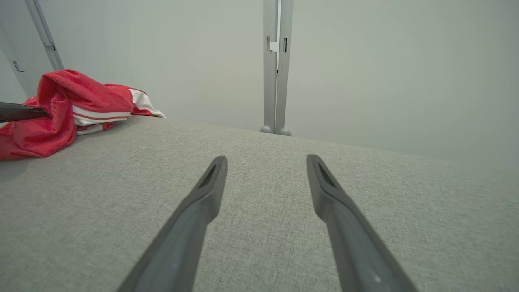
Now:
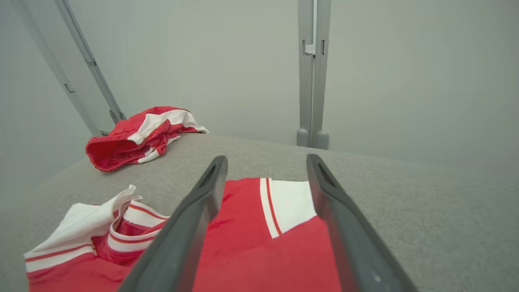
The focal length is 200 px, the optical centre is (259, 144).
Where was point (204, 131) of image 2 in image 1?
[160, 115]
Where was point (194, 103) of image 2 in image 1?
[158, 95]
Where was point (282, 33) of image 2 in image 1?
[248, 29]
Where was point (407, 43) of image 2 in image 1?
[360, 45]
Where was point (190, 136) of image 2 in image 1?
[143, 119]
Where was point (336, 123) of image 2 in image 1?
[297, 120]
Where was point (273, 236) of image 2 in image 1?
hidden
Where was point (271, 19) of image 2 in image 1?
[238, 14]
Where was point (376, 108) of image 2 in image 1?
[333, 107]
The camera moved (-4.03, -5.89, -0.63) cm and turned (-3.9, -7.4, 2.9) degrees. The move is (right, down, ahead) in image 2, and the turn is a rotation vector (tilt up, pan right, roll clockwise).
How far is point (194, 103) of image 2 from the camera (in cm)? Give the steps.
Same point in image 1: (158, 95)
Lens distortion: small
With the camera's turn undone = (158, 95) rotated by (3.9, 7.4, -2.9) degrees = (185, 88)
Shift in y = 88 - 103 = -15 px
Pixels from centre = 88 - 144 = -56 px
Depth = (focal length × move down - pixels from centre × move ahead) / shift = (200 × (-5.89) - (-56) × (-0.63)) / (-15) = (-1178 - 35.28) / (-15) = -1213.28 / (-15) = 80.9 cm
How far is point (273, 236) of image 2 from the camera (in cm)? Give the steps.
Same point in image 1: hidden, so can't triangulate
Depth by eye ≈ 20.7 cm
